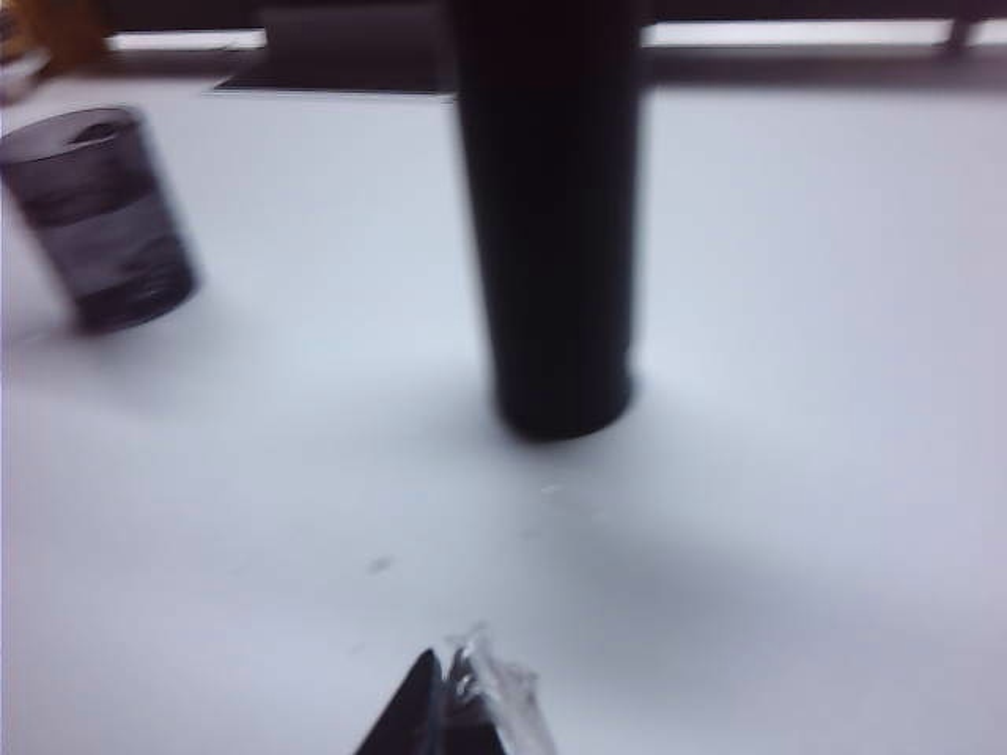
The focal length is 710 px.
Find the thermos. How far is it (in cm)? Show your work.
Position in the image: (553, 219)
Endpoints: (472, 220), (634, 220)
Apparent span = 634 - 472 = 162 px
Actual span ≈ 5.5 cm
Depth = focal length * actual span / apparent span = 710 * 5.5 / 162 = 24.1 cm
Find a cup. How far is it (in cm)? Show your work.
Position in the image: (103, 213)
Endpoints: (58, 115), (135, 324)
Apparent span = sqrt((135 - 58)^2 + (324 - 115)^2) = 223 px
Actual span ≈ 12.4 cm
Depth = focal length * actual span / apparent span = 710 * 12.4 / 223 = 39.5 cm
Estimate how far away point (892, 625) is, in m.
0.217
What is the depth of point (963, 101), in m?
0.505
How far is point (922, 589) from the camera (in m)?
0.225
